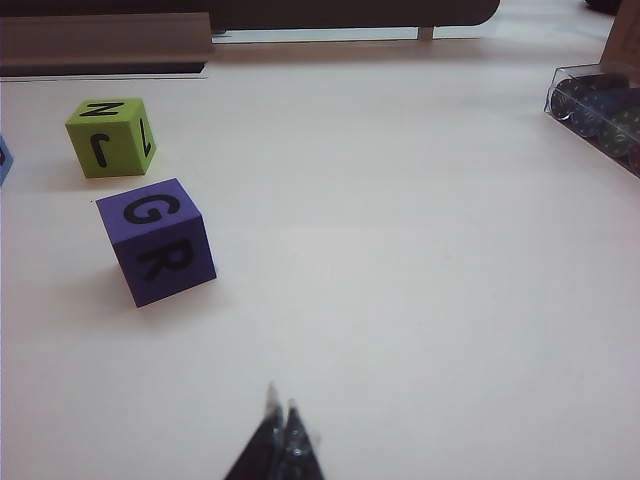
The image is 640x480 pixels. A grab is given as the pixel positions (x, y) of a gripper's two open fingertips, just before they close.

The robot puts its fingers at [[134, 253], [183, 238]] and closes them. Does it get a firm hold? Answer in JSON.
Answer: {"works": false, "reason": "too_narrow"}

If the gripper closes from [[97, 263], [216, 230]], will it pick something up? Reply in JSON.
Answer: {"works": true}

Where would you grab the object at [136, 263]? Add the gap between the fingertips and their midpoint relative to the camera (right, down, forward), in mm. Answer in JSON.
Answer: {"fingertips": [[99, 268], [214, 228]], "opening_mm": 72, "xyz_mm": [-104, 6, 286]}

